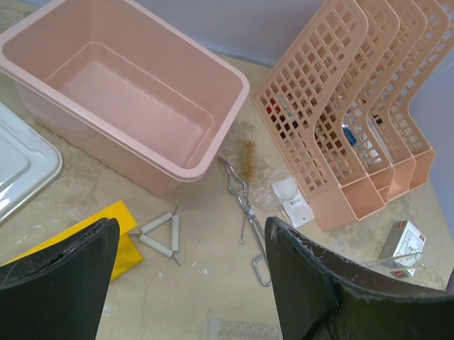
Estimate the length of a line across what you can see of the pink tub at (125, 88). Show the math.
Physical span ~ 28.8 cm
Edge pixels: (20, 22), (219, 144)
Span in the image = sqrt((219 - 20)**2 + (144 - 22)**2) = 233 px
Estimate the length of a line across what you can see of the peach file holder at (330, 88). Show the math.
Physical span ~ 37.8 cm
Edge pixels: (277, 145), (441, 58)
Span in the image = sqrt((441 - 277)**2 + (145 - 58)**2) = 186 px
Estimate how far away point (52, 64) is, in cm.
45.6
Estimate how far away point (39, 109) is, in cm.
41.2
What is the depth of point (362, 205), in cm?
58.6
